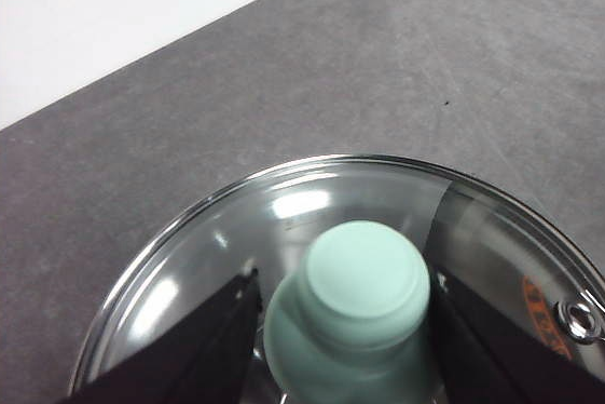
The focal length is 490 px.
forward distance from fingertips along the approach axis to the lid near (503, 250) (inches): 2
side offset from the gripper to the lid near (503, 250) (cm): right: 5
